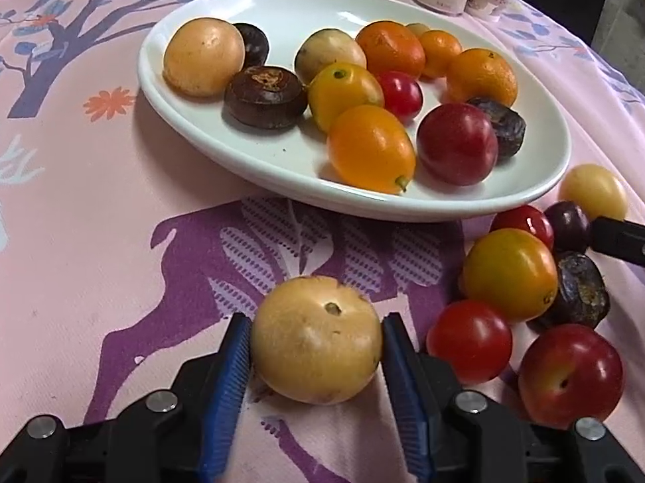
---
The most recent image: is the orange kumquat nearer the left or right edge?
Right
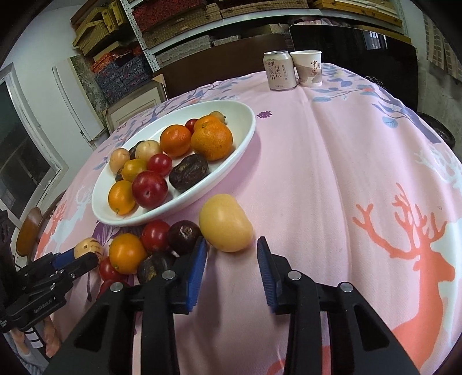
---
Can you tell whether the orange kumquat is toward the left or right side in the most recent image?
Left
